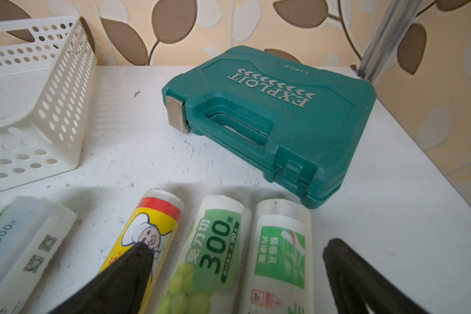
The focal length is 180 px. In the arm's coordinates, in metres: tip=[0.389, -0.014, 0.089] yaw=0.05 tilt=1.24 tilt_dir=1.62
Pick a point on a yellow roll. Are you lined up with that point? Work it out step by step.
Yellow roll: at (152, 223)
Where the gripper would land if lowered vertically: (232, 271)
Gap right in the image ≈ -0.065 m
Gap up in the image ≈ 0.031 m
Image right, in the arm's axes = (cos(yaw), sin(yaw)) = (cos(0.05), sin(0.05)) = (0.999, 0.050)
Image up, in the arm's axes = (-sin(yaw), cos(yaw)) = (-0.050, 0.999)
Move = gap right × image right + gap up × image up = -0.065 × (0.999, 0.050) + 0.031 × (-0.050, 0.999) = (-0.066, 0.028) m
Goal = tip + move = (0.389, -0.014) + (-0.066, 0.028) = (0.323, 0.014) m
Length of the move = √((-0.066)² + 0.028²) = 0.072 m
Lined up (within 0.02 m)? 0.072 ≥ 0.02, so no
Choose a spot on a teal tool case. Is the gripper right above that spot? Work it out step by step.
Teal tool case: at (274, 110)
Where the gripper would land if lowered vertically: (232, 271)
Gap right in the image ≈ 0.049 m
Gap up in the image ≈ 0.150 m
Image right, in the arm's axes = (cos(yaw), sin(yaw)) = (cos(0.05), sin(0.05)) = (0.999, 0.050)
Image up, in the arm's axes = (-sin(yaw), cos(yaw)) = (-0.050, 0.999)
Move = gap right × image right + gap up × image up = 0.049 × (0.999, 0.050) + 0.150 × (-0.050, 0.999) = (0.041, 0.152) m
Goal = tip + move = (0.389, -0.014) + (0.041, 0.152) = (0.430, 0.138) m
Length of the move = √(0.041² + 0.152²) = 0.157 m
Lined up (within 0.02 m)? 0.157 ≥ 0.02, so no
